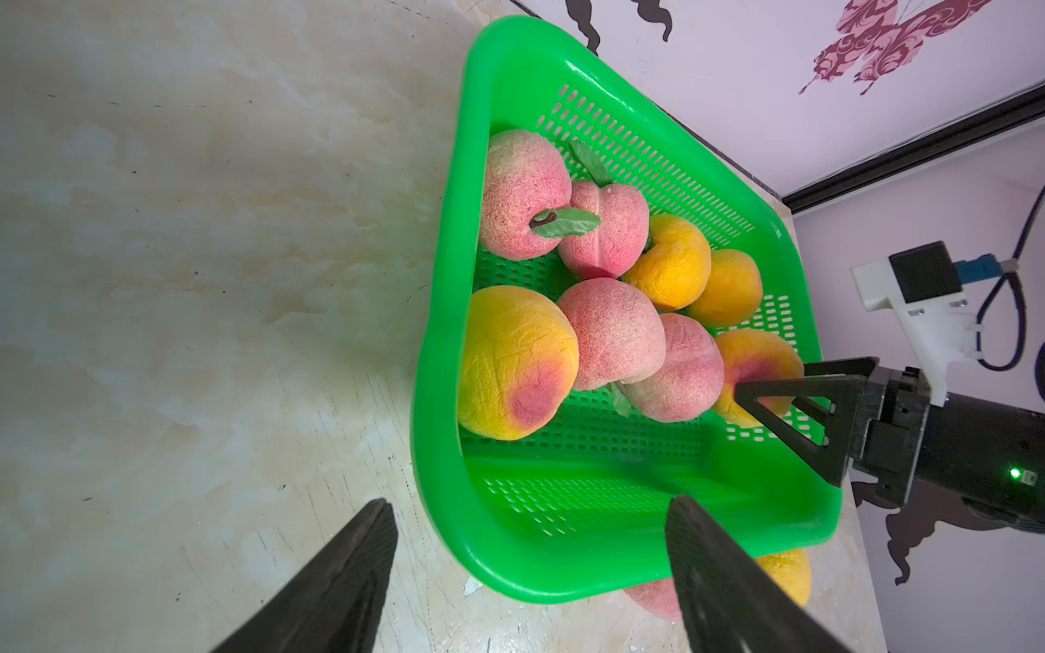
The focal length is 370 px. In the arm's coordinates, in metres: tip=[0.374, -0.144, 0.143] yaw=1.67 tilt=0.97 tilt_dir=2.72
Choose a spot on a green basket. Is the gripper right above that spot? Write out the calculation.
Green basket: at (435, 338)
Going straight down, the gripper lands at: (469, 506)
Offset right in the picture ~ -0.015 m
Offset up in the picture ~ 0.052 m
Picture right, in the arm's axes = (cos(yaw), sin(yaw)) = (cos(1.67), sin(1.67)) = (-0.099, 0.995)
Picture up, in the arm's axes = (-sin(yaw), cos(yaw)) = (-0.995, -0.099)
Move = offset right * picture right + offset up * picture up = -0.015 * (-0.099, 0.995) + 0.052 * (-0.995, -0.099) = (-0.050, -0.020) m
New position = tip + move = (0.374, -0.144) + (-0.050, -0.020) = (0.324, -0.164) m
Length of the move = sqrt((-0.050)**2 + (-0.020)**2) = 0.054 m
Lined up (within 0.02 m)? 0.054 >= 0.02, so no
